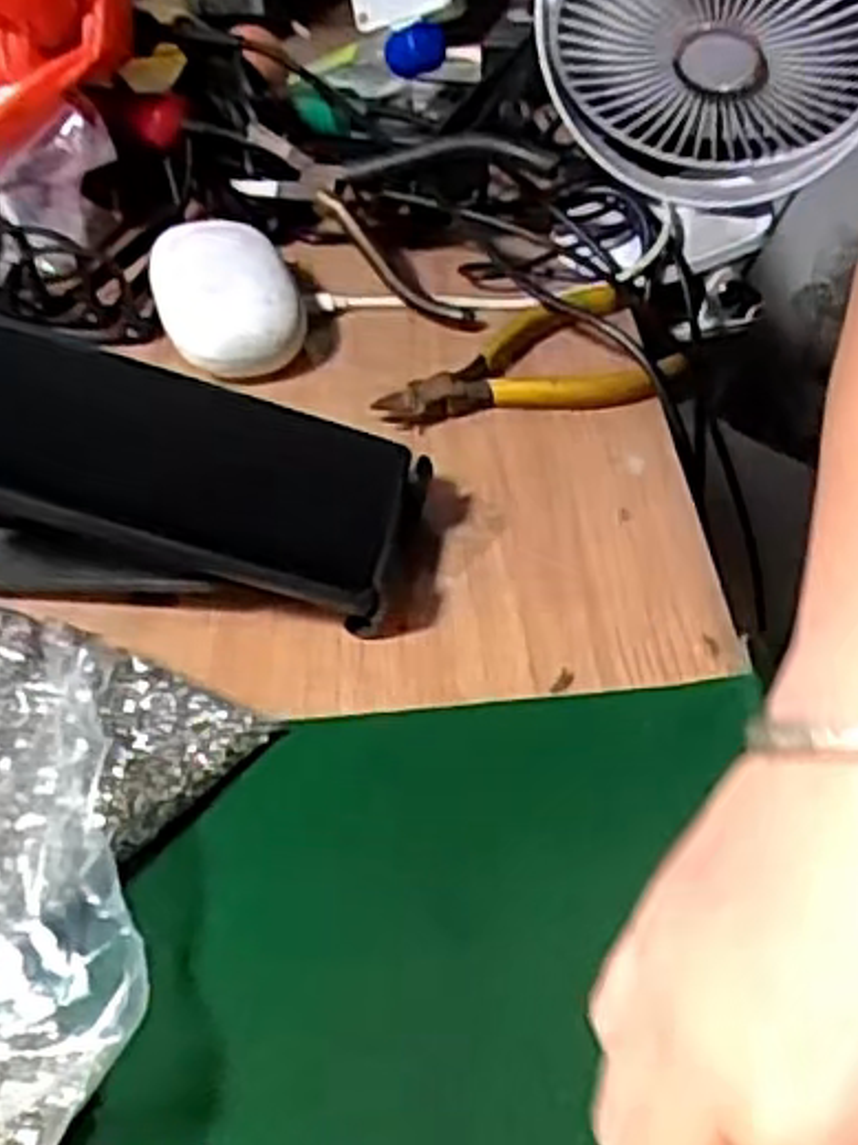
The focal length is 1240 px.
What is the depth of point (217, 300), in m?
0.496
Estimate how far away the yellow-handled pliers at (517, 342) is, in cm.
49.6
